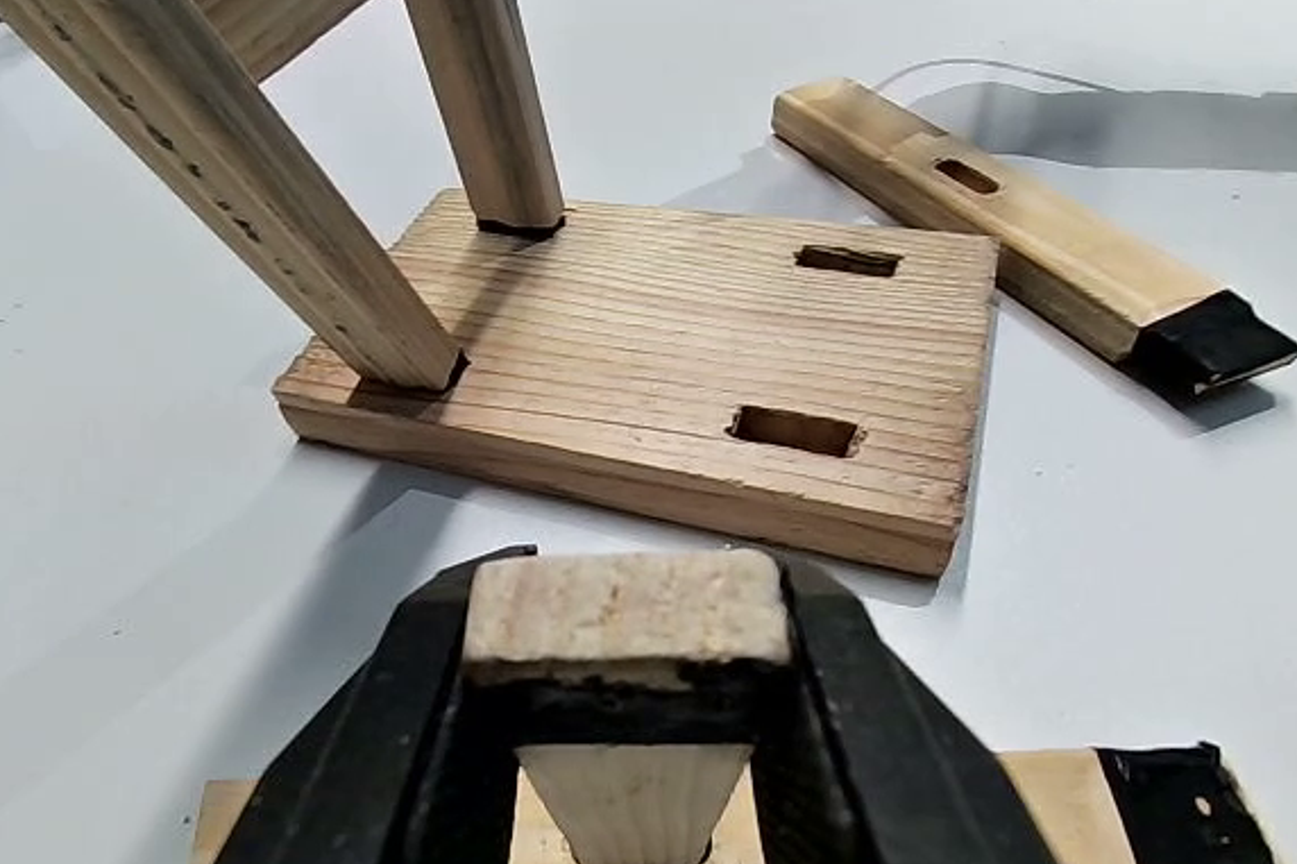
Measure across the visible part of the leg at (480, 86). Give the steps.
Actual size: about 3.5 cm
Edges: (437, 97), (532, 74)
Size in the image = sqrt((532 - 437)^2 + (97 - 74)^2) = 98 px
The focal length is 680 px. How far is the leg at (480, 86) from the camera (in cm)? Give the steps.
Distance from the camera = focal length * actual size / size in the image = 680 * 3.5 / 98 = 24.3 cm
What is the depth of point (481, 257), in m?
0.266
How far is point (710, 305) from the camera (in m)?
0.233
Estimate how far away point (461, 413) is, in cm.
21.9
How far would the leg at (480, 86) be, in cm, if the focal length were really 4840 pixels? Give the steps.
Distance from the camera = focal length * actual size / size in the image = 4840 * 3.5 / 98 = 172.9 cm
